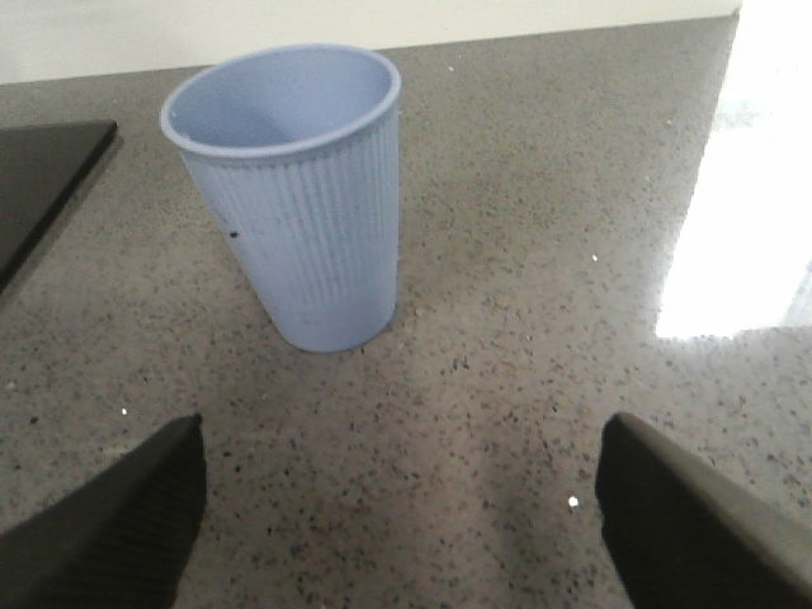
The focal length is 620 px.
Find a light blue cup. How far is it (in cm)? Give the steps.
Position in the image: (283, 132)
Edge pixels: (276, 327), (281, 47)
Size in pixels = √((281 - 276)² + (327 - 47)²) = 280 px
Real size ≈ 11.3 cm
Depth = focal length × real size / size in pixels = 620 × 11.3 / 280 = 25.0 cm
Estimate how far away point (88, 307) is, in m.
0.30
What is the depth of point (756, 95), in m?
0.39
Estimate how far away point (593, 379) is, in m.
0.24
